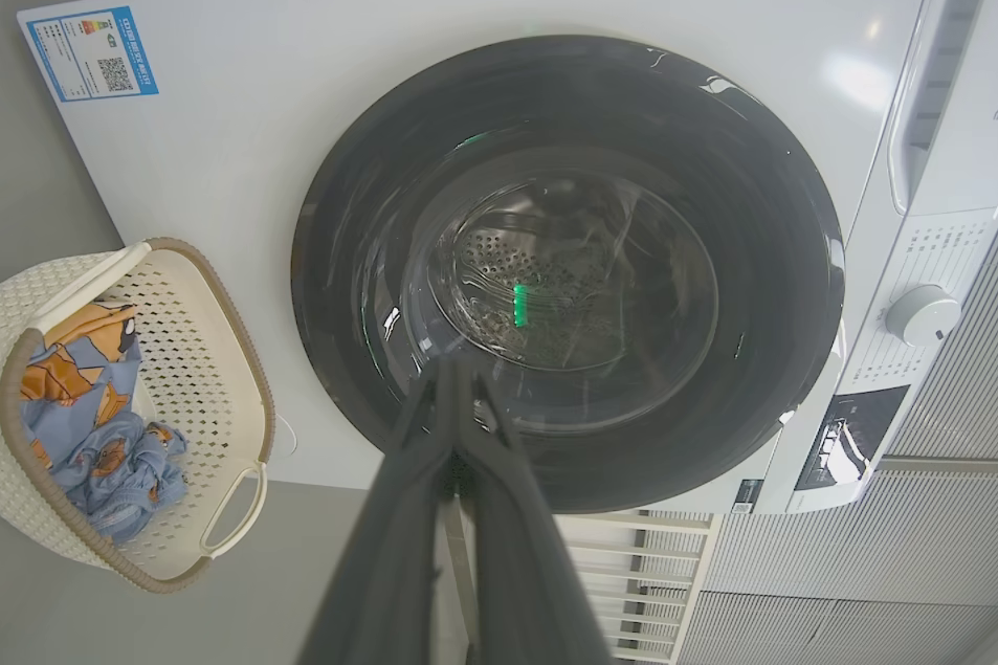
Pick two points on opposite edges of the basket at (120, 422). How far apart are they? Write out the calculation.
Actual size ≈ 29.5 cm
Endpoints: (12, 277), (219, 554)
Apparent size = √((219 - 12)² + (554 - 277)²) = 346 px
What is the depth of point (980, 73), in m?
0.324
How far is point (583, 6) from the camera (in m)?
0.335
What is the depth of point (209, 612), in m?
0.666
